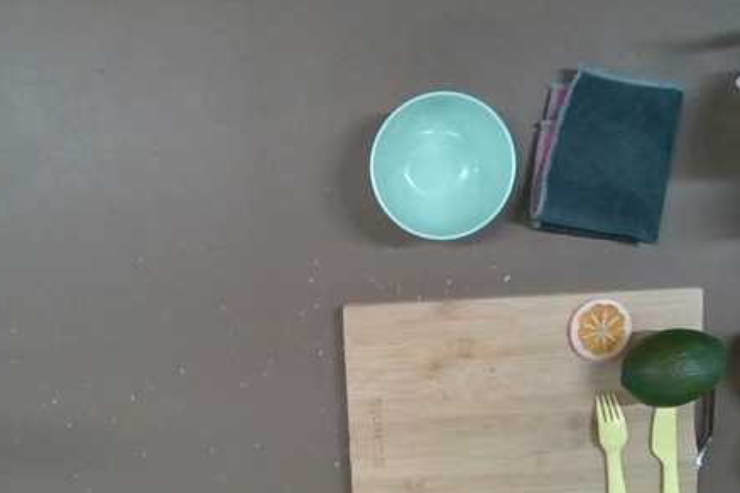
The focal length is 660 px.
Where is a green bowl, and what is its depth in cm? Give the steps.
Position in the image: (445, 161)
Edges: (370, 165), (516, 165)
Size in the image = 516 − 370 = 146 px
Real size ≈ 11.9 cm
Distance from the camera = focal length × real size / size in the image = 660 × 11.9 / 146 = 53.8 cm
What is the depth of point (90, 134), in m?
0.582
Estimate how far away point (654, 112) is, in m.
0.562
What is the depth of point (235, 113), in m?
0.579
